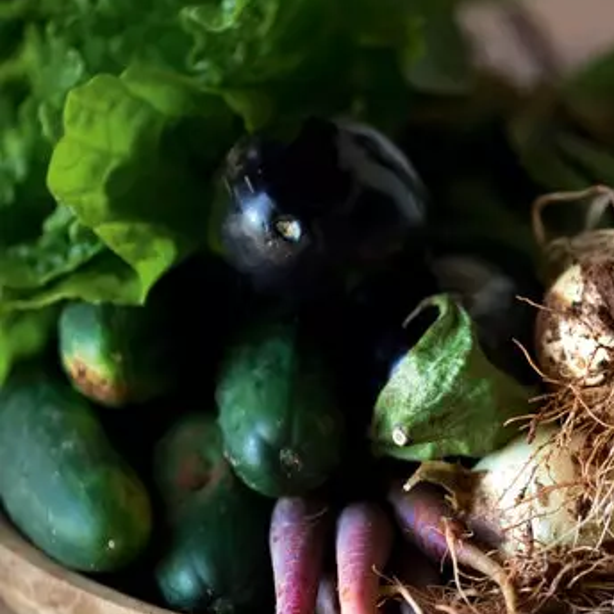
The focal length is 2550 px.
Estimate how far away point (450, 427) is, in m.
0.904
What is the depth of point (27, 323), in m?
0.980
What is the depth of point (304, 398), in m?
0.915
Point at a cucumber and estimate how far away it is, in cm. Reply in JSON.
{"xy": [211, 531], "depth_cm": 91.4}
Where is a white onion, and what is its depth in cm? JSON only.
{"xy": [555, 502], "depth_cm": 88.9}
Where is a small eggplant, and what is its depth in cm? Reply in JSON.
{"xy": [316, 207], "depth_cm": 92.9}
